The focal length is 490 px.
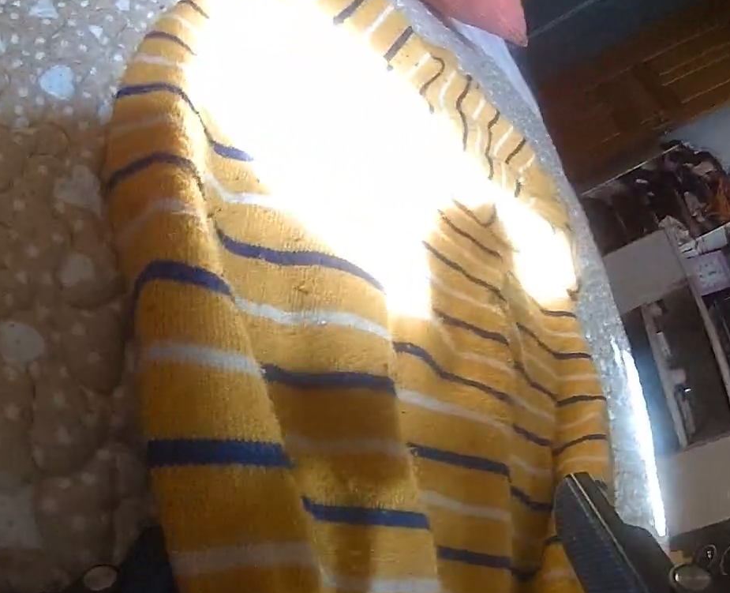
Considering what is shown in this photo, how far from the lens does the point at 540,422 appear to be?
264 mm

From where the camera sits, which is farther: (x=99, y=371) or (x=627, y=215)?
(x=627, y=215)

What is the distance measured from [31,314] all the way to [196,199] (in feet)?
0.18

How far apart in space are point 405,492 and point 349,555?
2.6 centimetres

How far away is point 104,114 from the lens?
0.14 m

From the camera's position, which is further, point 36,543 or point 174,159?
point 174,159

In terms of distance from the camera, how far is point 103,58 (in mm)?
146

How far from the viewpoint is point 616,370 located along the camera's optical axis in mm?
511

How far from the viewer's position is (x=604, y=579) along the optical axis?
7.4 centimetres

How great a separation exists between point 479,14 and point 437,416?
589mm

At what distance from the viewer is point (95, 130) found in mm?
133

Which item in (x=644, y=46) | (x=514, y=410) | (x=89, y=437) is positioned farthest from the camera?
(x=644, y=46)

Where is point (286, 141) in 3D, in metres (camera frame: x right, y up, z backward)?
(-0.035, 0.068, -0.205)

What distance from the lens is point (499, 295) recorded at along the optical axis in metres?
0.29

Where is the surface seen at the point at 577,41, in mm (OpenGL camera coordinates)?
(1465, 1864, -2882)

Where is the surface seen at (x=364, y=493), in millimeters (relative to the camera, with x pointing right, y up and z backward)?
(-1, -52, -120)

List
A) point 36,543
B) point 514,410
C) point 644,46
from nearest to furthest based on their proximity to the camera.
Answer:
1. point 36,543
2. point 514,410
3. point 644,46

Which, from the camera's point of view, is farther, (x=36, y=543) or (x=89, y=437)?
(x=89, y=437)

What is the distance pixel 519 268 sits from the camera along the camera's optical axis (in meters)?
0.34

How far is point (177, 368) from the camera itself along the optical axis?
0.309 ft

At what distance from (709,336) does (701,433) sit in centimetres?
35.0

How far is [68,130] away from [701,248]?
8.005 ft

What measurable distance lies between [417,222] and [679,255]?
184.8cm
